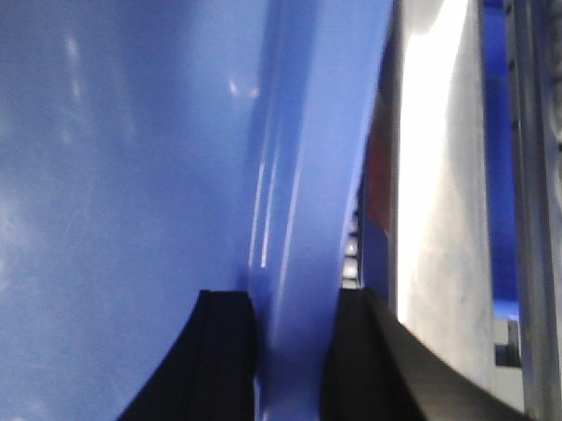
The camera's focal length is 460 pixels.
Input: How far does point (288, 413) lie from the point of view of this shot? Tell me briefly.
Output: Measured from the camera, point (288, 413) is 0.098m away.
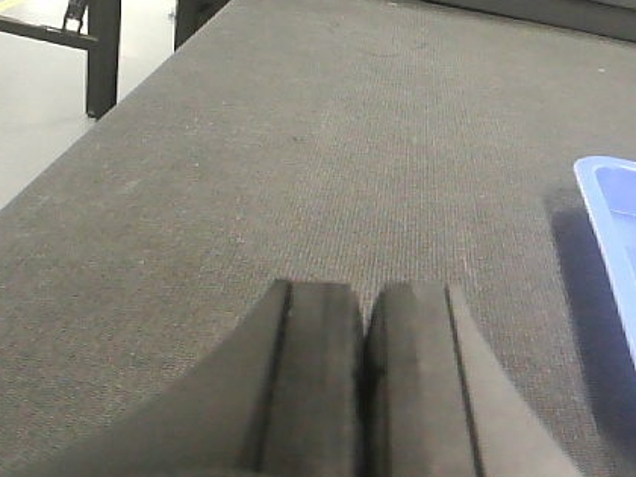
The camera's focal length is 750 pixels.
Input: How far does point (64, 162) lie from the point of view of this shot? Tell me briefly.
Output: Measured from the camera, point (64, 162) is 0.448m away.
